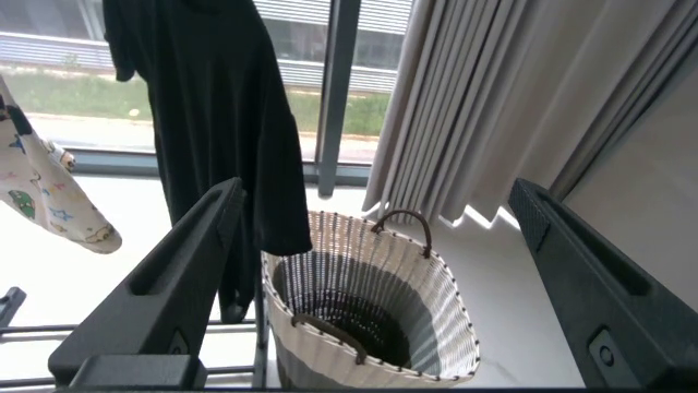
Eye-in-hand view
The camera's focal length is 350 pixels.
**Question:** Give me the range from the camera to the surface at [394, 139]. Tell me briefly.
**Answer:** The surface at [394, 139] appears at a camera distance of 126.1 cm.

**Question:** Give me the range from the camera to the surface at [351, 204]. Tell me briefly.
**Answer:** The surface at [351, 204] appears at a camera distance of 153.3 cm.

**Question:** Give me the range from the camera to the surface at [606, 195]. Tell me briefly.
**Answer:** The surface at [606, 195] appears at a camera distance of 126.5 cm.

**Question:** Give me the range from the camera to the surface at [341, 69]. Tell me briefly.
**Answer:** The surface at [341, 69] appears at a camera distance of 118.3 cm.

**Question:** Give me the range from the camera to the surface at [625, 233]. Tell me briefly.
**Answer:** The surface at [625, 233] appears at a camera distance of 115.6 cm.

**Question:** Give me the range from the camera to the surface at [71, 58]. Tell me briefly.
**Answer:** The surface at [71, 58] appears at a camera distance of 123.9 cm.

